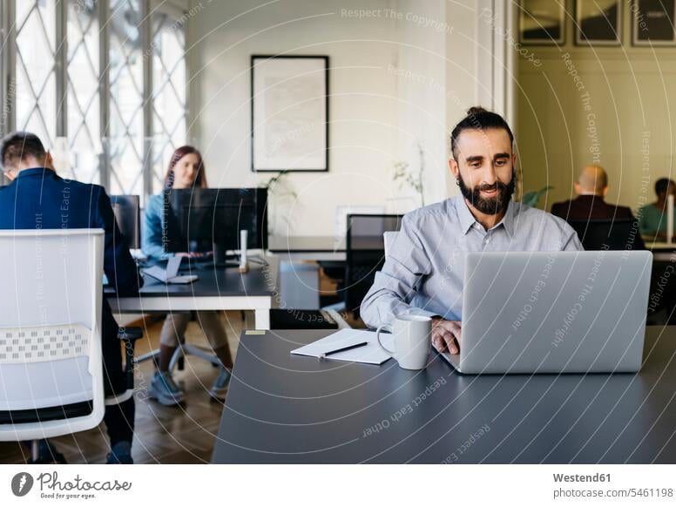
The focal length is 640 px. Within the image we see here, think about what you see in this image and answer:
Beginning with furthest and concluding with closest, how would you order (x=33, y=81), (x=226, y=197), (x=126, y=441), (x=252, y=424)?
(x=33, y=81) → (x=226, y=197) → (x=126, y=441) → (x=252, y=424)

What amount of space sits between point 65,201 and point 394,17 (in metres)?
5.00

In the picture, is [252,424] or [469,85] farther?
[469,85]

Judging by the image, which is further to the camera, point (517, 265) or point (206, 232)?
point (206, 232)

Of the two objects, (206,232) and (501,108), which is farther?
(501,108)

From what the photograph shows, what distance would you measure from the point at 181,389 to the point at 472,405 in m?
2.65

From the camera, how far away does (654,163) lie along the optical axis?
5.74m

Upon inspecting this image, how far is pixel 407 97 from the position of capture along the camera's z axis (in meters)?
6.07

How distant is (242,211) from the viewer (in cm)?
302

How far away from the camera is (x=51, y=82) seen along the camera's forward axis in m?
3.78

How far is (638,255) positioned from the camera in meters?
1.02

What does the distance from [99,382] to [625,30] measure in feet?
18.1

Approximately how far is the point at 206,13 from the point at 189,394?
4.17m

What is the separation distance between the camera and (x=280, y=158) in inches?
255

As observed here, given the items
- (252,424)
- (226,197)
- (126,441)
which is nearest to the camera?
(252,424)

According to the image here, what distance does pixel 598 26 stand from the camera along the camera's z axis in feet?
18.5

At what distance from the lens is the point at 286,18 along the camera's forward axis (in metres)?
6.41

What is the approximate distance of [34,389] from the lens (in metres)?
1.73

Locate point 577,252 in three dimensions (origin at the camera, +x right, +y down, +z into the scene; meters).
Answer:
(0.38, 0.00, 1.01)

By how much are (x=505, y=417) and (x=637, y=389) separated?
28 centimetres

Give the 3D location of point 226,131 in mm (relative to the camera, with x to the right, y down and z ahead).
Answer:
(-1126, -1232, 6449)

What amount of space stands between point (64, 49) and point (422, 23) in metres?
2.70

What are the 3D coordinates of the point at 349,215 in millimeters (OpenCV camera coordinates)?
(63, -204, 3416)
